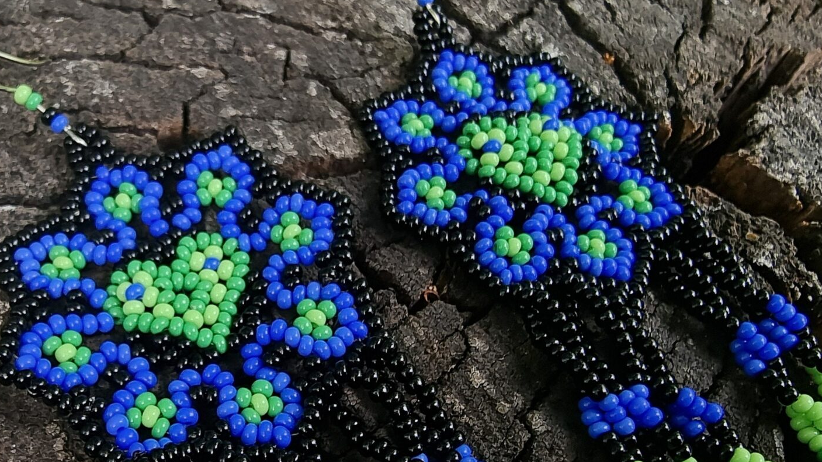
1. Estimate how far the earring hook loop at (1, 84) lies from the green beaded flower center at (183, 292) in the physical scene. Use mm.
35
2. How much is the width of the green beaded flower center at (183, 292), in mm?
16
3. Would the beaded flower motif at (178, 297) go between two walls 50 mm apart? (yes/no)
yes
